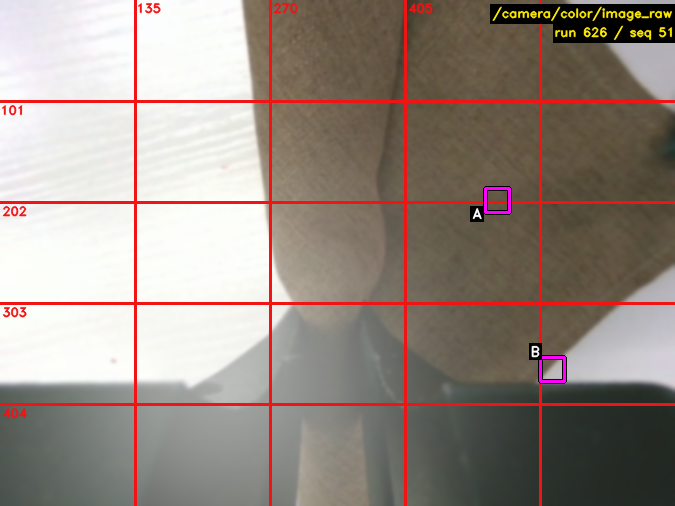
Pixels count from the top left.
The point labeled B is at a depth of 17.1 centimetres.
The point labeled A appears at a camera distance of 15.1 centimetres.
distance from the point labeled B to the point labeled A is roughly 7.6 centimetres
